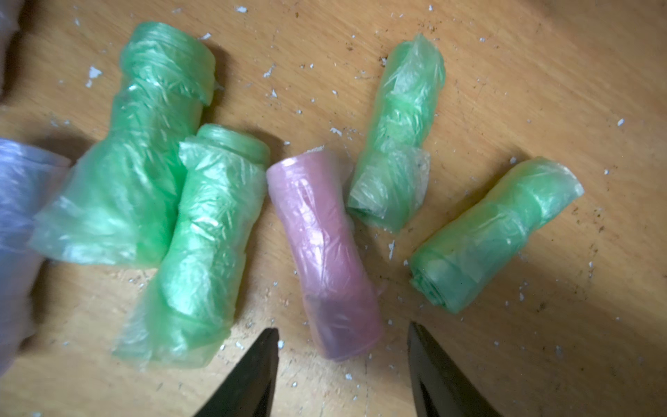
Operator: Scanning the photo from right to left, which object comes up first: the pink roll at column 341, row 307 or the green plastic roll at column 457, row 261?
Robot: the green plastic roll
Operator: From the camera's view, which of left or right makes the statement 'the green plastic roll at column 457, row 261 lies to the ___ of the pink roll at column 341, row 307' untrue?
Robot: left
